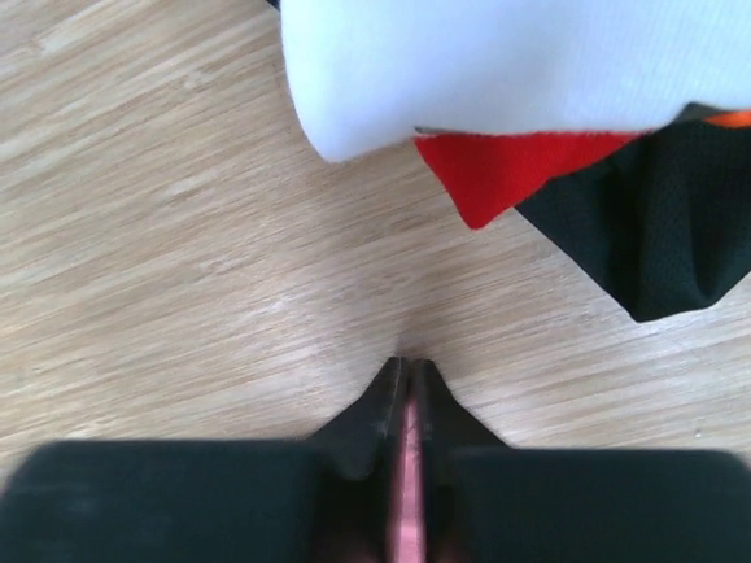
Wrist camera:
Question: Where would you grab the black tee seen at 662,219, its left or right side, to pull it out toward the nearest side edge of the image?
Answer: right

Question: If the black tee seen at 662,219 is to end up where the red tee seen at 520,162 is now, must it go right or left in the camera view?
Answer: left

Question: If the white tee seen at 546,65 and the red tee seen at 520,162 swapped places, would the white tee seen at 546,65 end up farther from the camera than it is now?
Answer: yes

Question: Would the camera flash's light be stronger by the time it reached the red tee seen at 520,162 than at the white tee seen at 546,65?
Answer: no

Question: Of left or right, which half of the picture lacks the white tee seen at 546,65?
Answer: left

